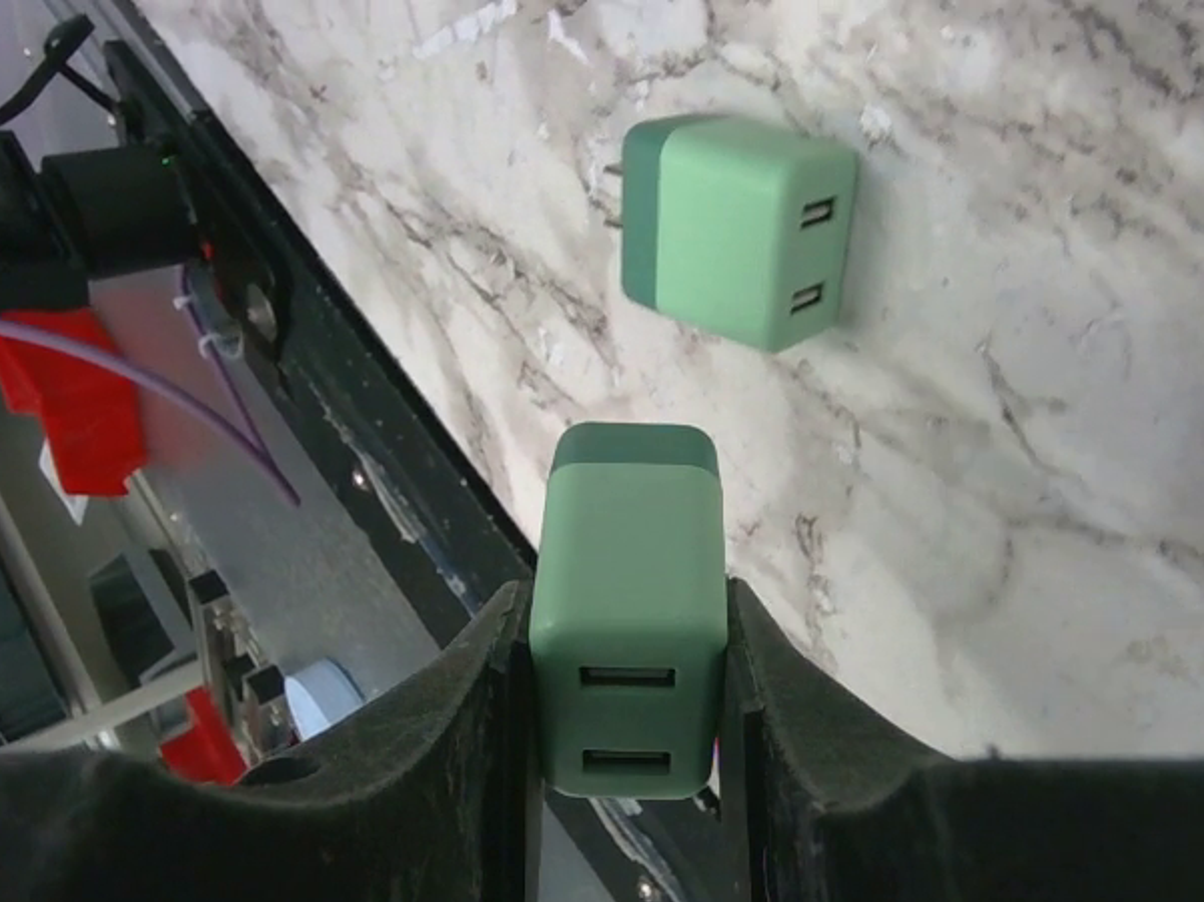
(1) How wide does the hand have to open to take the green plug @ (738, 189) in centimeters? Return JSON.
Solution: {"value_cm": 5.0}
